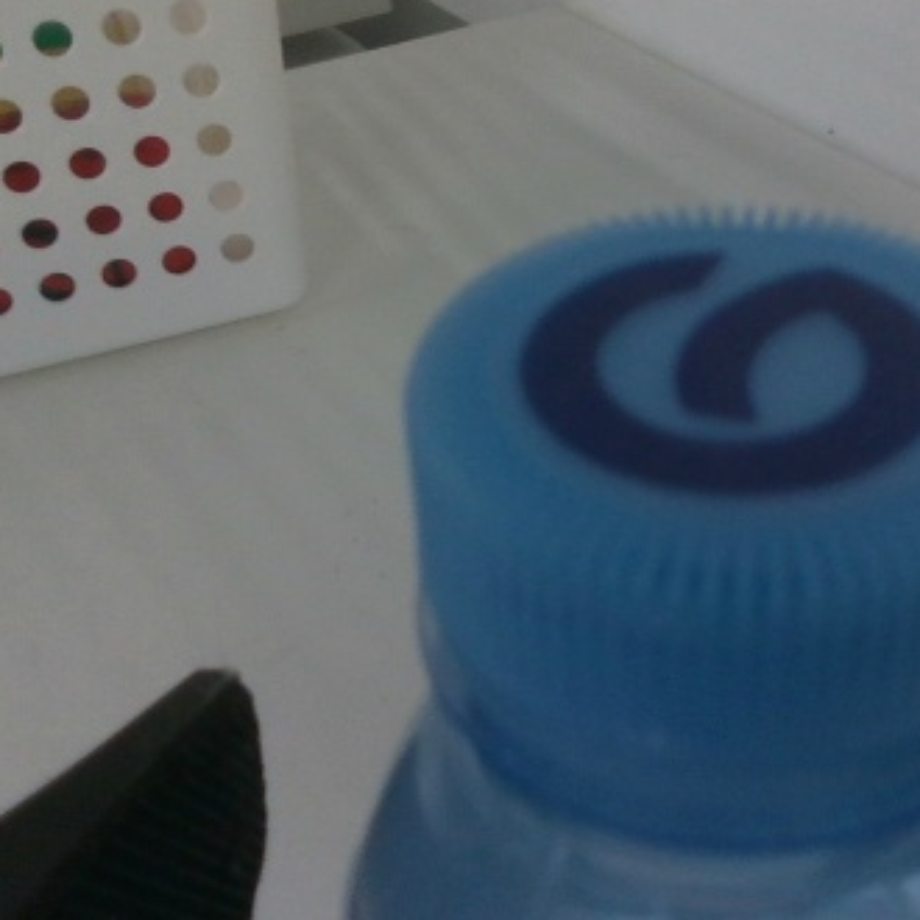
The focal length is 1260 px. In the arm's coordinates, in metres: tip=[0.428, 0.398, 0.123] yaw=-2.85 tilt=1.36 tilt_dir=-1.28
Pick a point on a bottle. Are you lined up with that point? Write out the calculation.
Bottle: pixel (742, 414)
Where the gripper would land if it went straight down: below the picture
Gap right in the picture ~ 0.035 m
Gap up in the picture ~ 0.188 m
Picture right, in the arm's axes = (cos(yaw), sin(yaw)) = (cos(-2.85), sin(-2.85)) = (-0.958, -0.287)
Picture up, in the arm's axes = (-sin(yaw), cos(yaw)) = (0.287, -0.958)
Move = gap right * picture right + gap up * picture up = 0.035 * (-0.958, -0.287) + 0.188 * (0.287, -0.958) = (0.020, -0.190) m
Target = tip + move = (0.428, 0.398) + (0.020, -0.190) = (0.448, 0.208) m
Distance to move = sqrt(0.020**2 + (-0.190)**2) = 0.191 m
Lined up (within 0.02 m)? 0.191 >= 0.02, so no
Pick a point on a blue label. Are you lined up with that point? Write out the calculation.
Blue label: pixel (784, 461)
Where the gripper would land if it went straight down: below the picture
Gap right in the picture ~ 0.044 m
Gap up in the picture ~ 0.167 m
Picture right, in the arm's axes = (cos(yaw), sin(yaw)) = (cos(-2.85), sin(-2.85)) = (-0.958, -0.287)
Picture up, in the arm's axes = (-sin(yaw), cos(yaw)) = (0.287, -0.958)
Move = gap right * picture right + gap up * picture up = 0.044 * (-0.958, -0.287) + 0.167 * (0.287, -0.958) = (0.006, -0.173) m
Target = tip + move = (0.428, 0.398) + (0.006, -0.173) = (0.434, 0.225) m
Distance to move = sqrt(0.006**2 + (-0.173)**2) = 0.173 m
Lined up (within 0.02 m)? 0.173 >= 0.02, so no
